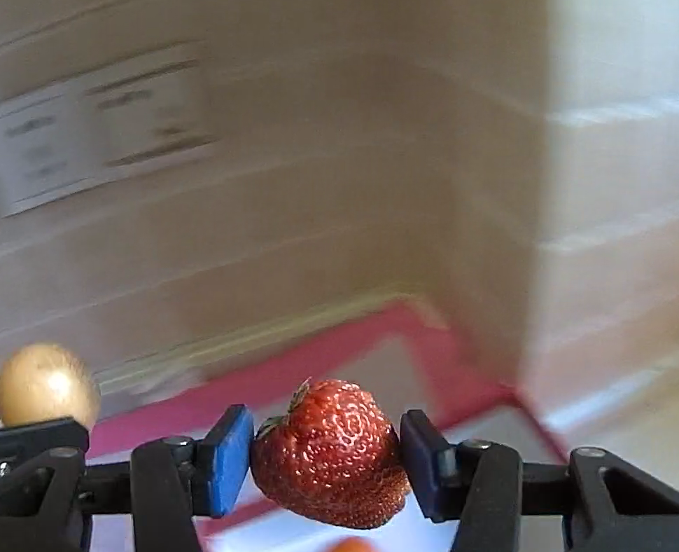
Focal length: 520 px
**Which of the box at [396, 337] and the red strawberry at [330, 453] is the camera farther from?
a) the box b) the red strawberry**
a)

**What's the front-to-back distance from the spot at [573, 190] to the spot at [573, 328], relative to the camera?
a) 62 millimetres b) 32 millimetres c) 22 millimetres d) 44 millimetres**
a)

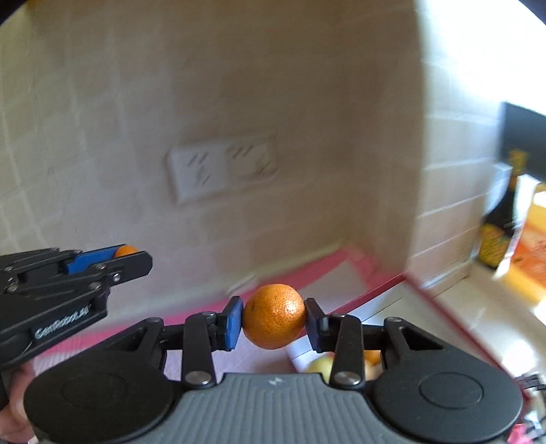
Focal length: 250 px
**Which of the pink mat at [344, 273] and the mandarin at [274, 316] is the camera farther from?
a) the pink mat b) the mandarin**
a)

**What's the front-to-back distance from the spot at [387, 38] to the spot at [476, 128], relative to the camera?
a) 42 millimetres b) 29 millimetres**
a)

